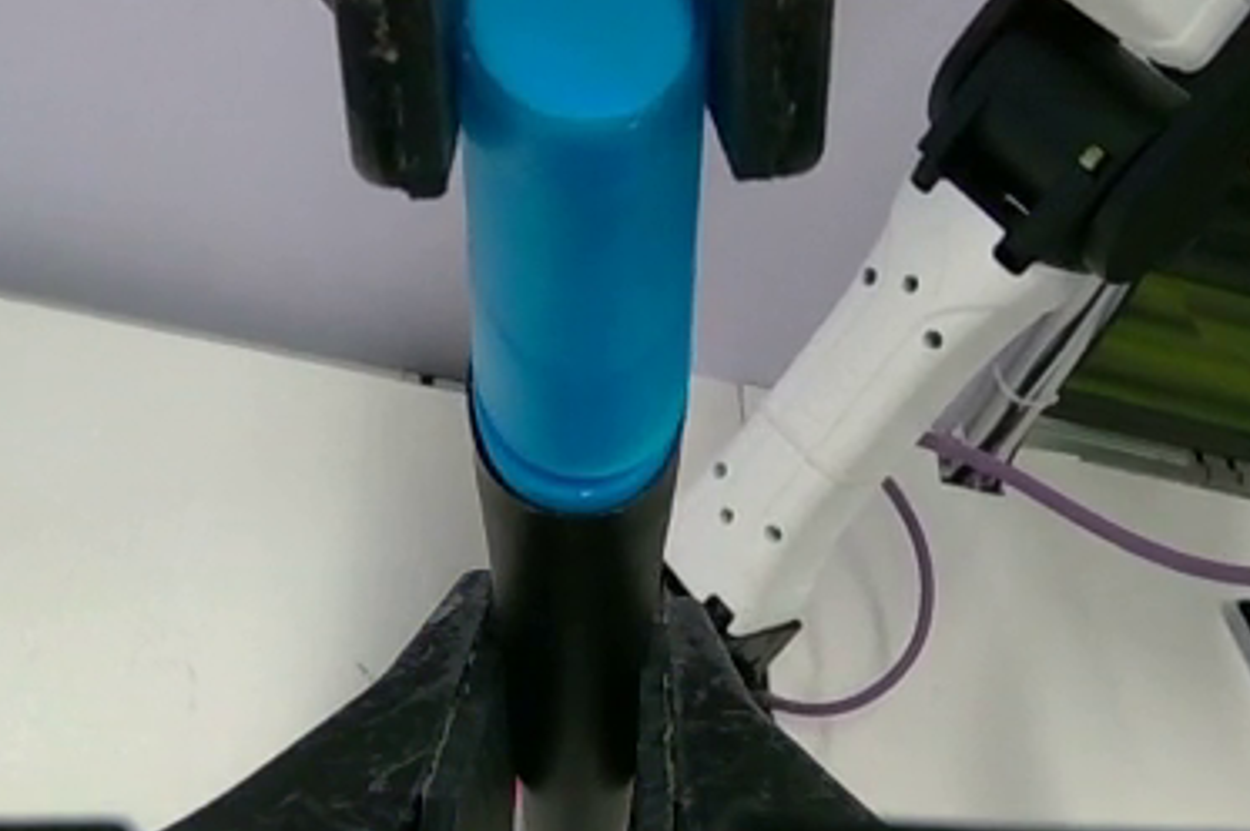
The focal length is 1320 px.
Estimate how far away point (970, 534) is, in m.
0.870
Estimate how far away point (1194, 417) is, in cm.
261.5
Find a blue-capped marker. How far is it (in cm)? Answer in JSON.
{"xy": [581, 25], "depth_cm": 7.7}
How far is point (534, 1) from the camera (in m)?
0.077
